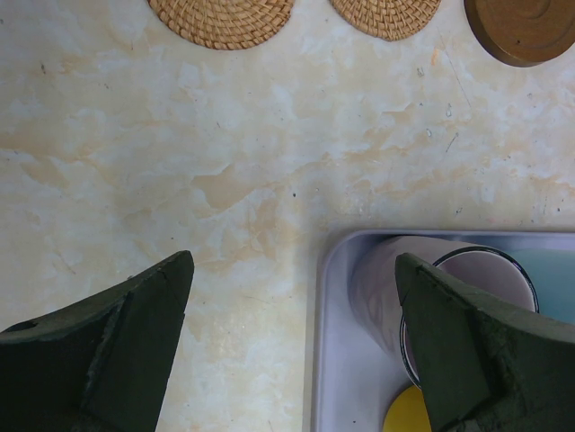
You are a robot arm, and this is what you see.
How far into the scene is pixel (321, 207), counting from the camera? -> 262 millimetres
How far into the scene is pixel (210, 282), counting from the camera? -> 249 millimetres
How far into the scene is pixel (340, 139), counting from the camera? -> 262 millimetres
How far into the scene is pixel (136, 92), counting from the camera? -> 232 millimetres
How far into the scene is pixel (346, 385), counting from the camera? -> 272 millimetres
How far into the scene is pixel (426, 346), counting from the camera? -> 114 millimetres
